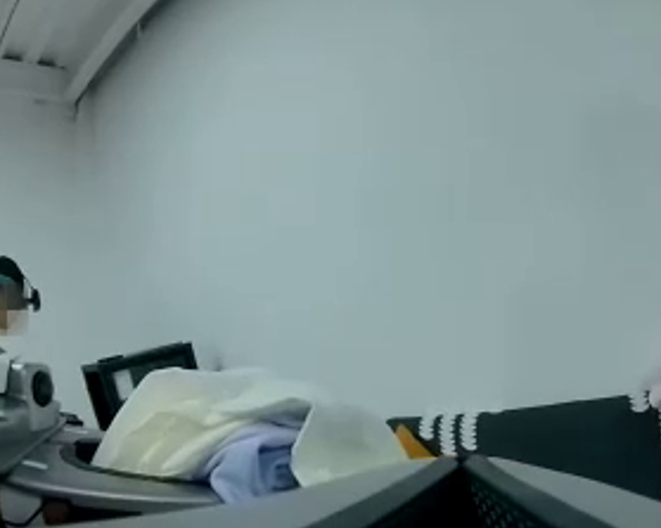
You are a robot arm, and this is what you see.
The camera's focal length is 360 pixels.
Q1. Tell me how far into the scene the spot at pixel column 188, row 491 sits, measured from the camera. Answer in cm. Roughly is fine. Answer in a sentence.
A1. The spot at pixel column 188, row 491 lies at roughly 15 cm from the camera.

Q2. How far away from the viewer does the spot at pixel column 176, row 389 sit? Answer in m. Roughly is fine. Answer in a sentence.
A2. The spot at pixel column 176, row 389 lies at roughly 0.18 m from the camera.

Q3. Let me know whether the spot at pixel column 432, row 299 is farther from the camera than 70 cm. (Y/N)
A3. Y

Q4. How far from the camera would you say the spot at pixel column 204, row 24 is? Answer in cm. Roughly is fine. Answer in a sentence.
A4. The distance from the camera to the spot at pixel column 204, row 24 is 161 cm.

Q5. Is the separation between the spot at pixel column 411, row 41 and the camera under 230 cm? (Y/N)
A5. Y

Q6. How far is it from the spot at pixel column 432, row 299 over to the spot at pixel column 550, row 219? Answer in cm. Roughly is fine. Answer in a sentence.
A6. Between the spot at pixel column 432, row 299 and the spot at pixel column 550, row 219, the distance is 38 cm.

